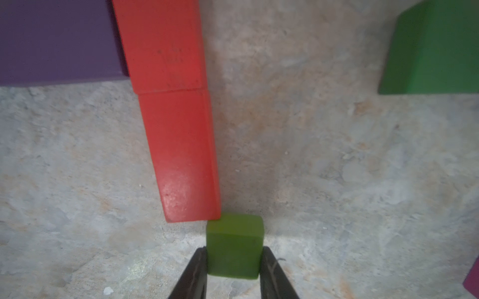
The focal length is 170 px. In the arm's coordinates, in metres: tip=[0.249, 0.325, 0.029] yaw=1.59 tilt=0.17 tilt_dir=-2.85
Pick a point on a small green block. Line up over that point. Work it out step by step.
Small green block: pixel (234, 241)
Where the gripper would land: (233, 252)
Gap right in the picture ≈ 0.000 m
Gap up in the picture ≈ 0.013 m
Picture right, in the arm's axes = (cos(yaw), sin(yaw)) = (cos(1.59), sin(1.59)) = (-0.019, 1.000)
Picture up, in the arm's axes = (-sin(yaw), cos(yaw)) = (-1.000, -0.019)
Move = gap right × picture right + gap up × picture up = 0.000 × (-0.019, 1.000) + 0.013 × (-1.000, -0.019) = (-0.013, 0.000) m
Target = tip + move = (0.249, 0.325) + (-0.013, 0.000) = (0.236, 0.325) m
Length of the move = √((-0.013)² + 0.000²) = 0.013 m
Already lined up (within 0.02 m)? 0.013 < 0.02, so yes
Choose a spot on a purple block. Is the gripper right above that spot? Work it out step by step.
Purple block: pixel (57, 41)
Where the gripper would land: (233, 252)
Gap right in the picture ≈ -0.069 m
Gap up in the picture ≈ 0.096 m
Picture right, in the arm's axes = (cos(yaw), sin(yaw)) = (cos(1.59), sin(1.59)) = (-0.019, 1.000)
Picture up, in the arm's axes = (-sin(yaw), cos(yaw)) = (-1.000, -0.019)
Move = gap right × picture right + gap up × picture up = -0.069 × (-0.019, 1.000) + 0.096 × (-1.000, -0.019) = (-0.095, -0.071) m
Target = tip + move = (0.249, 0.325) + (-0.095, -0.071) = (0.154, 0.254) m
Length of the move = √((-0.095)² + (-0.071)²) = 0.119 m
Lined up (within 0.02 m)? 0.119 ≥ 0.02, so no
